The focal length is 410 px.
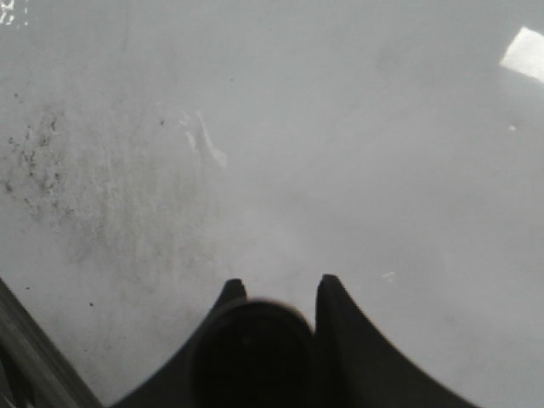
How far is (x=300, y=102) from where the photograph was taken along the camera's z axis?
199 mm

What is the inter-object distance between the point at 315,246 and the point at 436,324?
57 millimetres

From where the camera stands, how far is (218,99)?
21.2 cm

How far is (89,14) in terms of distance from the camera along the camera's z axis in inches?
9.75

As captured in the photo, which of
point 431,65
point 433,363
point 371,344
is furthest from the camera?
point 431,65

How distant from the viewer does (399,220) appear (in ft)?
0.578

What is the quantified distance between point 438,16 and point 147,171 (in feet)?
0.516

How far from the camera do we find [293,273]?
7.31 inches

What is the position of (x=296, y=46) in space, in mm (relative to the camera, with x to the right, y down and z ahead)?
(10, -73, 204)

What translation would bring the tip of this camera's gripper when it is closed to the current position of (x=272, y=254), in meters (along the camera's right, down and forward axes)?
(-0.002, -0.005, 0.073)

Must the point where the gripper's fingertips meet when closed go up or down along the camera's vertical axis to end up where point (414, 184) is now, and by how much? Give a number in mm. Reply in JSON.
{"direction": "up", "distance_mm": 37}

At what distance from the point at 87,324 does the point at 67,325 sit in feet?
0.041

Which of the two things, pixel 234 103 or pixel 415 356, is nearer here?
pixel 415 356

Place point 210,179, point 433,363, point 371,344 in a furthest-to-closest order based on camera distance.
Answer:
1. point 210,179
2. point 433,363
3. point 371,344

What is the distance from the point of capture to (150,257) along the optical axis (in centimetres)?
20.8

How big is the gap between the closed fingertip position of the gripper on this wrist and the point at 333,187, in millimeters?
82

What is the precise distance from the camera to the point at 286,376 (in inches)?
3.99

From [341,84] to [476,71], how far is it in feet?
0.186

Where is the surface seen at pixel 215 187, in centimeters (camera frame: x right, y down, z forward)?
(-2.9, -0.4, 20.5)

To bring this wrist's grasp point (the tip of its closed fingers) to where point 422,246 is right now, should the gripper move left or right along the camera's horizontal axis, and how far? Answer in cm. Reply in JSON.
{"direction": "right", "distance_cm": 6.0}

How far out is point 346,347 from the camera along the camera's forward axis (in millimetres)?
77

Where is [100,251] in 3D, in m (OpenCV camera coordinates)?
(-0.091, 0.029, 0.217)

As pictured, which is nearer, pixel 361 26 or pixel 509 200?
pixel 509 200

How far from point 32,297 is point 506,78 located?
253mm

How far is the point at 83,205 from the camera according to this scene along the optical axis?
0.740ft

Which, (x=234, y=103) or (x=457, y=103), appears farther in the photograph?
(x=234, y=103)

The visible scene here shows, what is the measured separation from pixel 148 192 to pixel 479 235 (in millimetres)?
156
